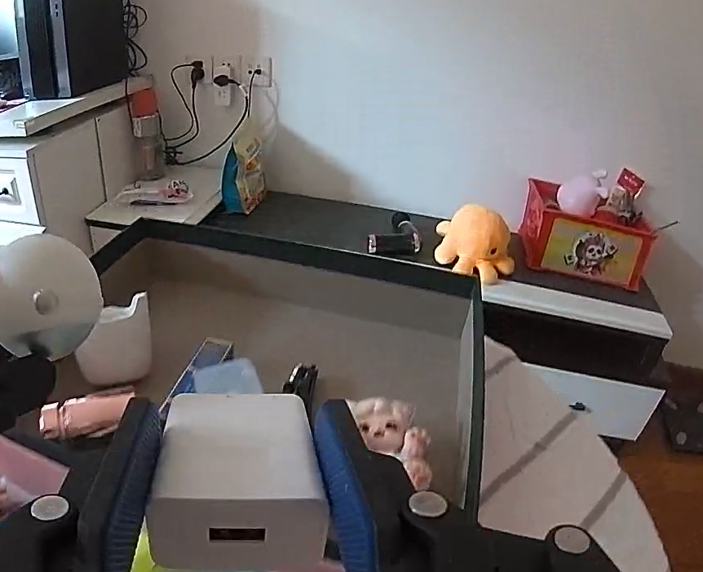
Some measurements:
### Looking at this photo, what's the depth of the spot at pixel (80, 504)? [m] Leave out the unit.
0.068

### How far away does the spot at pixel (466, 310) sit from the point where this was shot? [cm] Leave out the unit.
37.9

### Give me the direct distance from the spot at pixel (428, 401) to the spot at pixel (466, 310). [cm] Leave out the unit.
8.4

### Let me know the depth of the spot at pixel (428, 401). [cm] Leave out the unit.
32.9

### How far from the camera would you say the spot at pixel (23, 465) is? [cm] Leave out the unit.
20.3

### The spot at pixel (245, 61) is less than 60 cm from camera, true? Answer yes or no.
no

